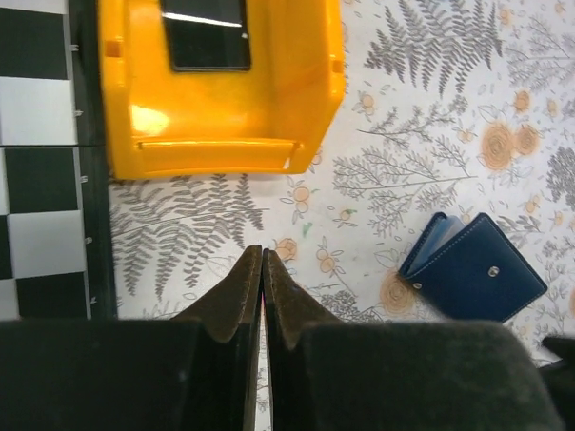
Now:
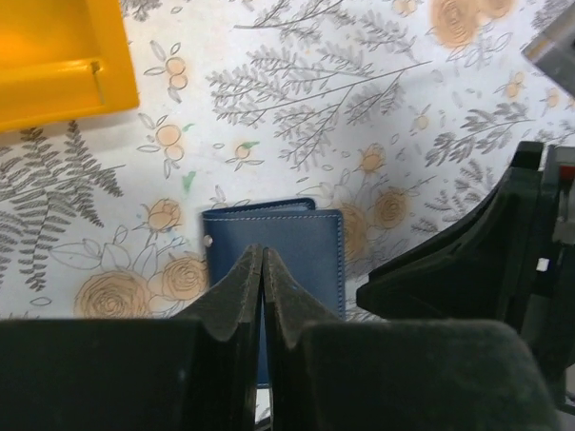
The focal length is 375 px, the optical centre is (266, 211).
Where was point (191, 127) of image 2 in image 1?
[317, 191]
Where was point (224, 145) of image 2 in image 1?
[334, 208]
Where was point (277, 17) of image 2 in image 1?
[384, 129]
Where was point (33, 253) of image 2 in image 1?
[195, 259]
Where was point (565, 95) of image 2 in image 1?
[567, 218]
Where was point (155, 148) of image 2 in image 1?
[291, 201]
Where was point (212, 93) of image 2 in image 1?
[334, 171]
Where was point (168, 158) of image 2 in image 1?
[297, 210]
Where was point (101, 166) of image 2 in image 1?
[254, 206]
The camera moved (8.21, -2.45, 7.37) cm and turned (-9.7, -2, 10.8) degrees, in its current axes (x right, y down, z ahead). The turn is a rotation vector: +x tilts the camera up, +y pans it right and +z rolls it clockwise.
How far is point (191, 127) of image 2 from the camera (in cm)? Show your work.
Same point in image 1: (317, 191)
Lens distortion: small
Without the rotation = (317, 191) rotated by (9.7, 2, -10.8) degrees = (321, 115)
Shift in x = 321 - 191 = 130 px
Pixels from centre = 321 - 266 = 55 px
Depth = (focal length * move right - pixels from centre * move ahead) / shift = (375 * 8.21 - 55 * 7.37) / 130 = (3078.75 - 405.35) / 130 = 2673.4 / 130 = 20.6 cm
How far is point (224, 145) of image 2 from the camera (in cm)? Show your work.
Same point in image 1: (334, 208)
Lens distortion: small
Without the rotation = (334, 208) rotated by (9.7, 2, -10.8) degrees = (341, 130)
Shift in x = 341 - 224 = 117 px
Pixels from centre = 341 - 266 = 75 px
Depth = (focal length * move right - pixels from centre * move ahead) / shift = (375 * 8.21 - 75 * 7.37) / 117 = (3078.75 - 552.75) / 117 = 2526 / 117 = 21.6 cm
